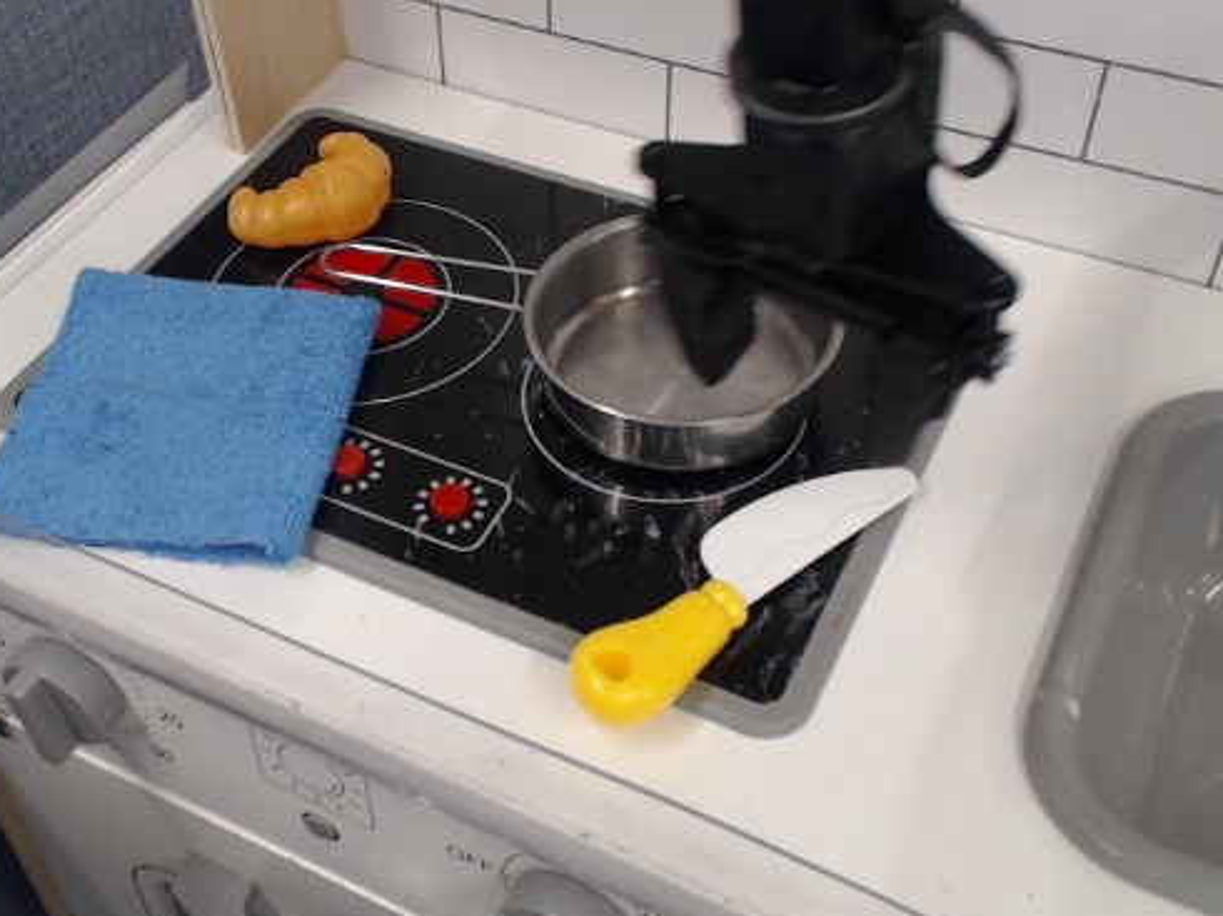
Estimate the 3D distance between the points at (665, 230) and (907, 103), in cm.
7.2
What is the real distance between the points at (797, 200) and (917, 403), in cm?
5.9
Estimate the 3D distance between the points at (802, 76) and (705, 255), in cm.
7.3
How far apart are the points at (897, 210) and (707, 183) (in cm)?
4.8
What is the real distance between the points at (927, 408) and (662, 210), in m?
0.087
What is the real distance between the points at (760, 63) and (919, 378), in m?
0.085
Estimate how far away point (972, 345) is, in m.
0.358
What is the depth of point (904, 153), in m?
0.360
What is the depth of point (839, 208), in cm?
34.6
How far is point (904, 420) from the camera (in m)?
0.376
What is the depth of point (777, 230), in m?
0.364
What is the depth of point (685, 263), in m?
0.390
